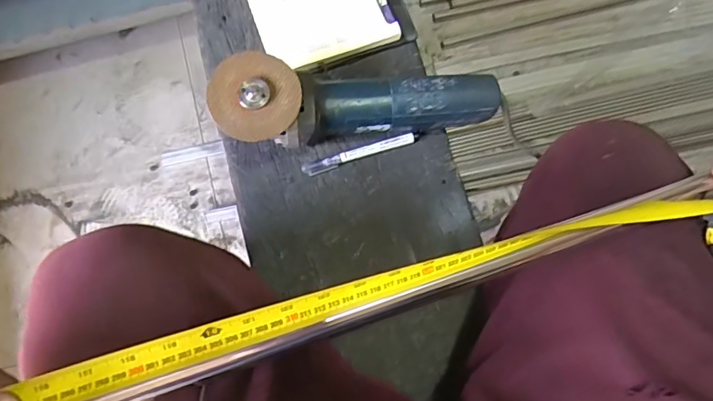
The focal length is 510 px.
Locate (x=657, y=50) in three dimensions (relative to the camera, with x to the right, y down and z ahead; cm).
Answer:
(59.1, -29.4, 100.1)

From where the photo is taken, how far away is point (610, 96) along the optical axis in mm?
1020

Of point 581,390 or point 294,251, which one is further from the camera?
point 294,251

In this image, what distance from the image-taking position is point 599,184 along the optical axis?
451mm

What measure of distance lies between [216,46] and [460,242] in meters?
0.36

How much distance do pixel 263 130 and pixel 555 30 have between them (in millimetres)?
798

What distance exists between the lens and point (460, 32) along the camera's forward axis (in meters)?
1.06

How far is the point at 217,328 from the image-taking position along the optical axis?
0.33m

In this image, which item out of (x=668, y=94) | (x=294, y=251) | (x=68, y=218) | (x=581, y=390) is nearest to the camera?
(x=581, y=390)

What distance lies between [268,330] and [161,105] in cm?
76.7

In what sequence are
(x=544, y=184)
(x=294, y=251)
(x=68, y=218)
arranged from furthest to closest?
(x=68, y=218) → (x=294, y=251) → (x=544, y=184)

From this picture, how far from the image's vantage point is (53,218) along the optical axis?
3.061ft

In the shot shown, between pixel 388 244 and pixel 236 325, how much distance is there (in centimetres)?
26.0

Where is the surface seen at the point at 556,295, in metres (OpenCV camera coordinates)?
(0.167, 0.079, 0.425)

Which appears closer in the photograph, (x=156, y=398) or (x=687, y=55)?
(x=156, y=398)

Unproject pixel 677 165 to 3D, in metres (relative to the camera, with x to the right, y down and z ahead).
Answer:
(0.291, -0.032, 0.462)

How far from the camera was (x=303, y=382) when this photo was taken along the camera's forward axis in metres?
0.37

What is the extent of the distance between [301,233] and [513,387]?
0.26 meters

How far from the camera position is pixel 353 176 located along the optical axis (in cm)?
56.9

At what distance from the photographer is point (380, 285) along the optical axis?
350mm

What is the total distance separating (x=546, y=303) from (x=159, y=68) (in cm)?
85.0

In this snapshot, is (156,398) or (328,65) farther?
(328,65)

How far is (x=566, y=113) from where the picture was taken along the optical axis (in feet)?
3.25
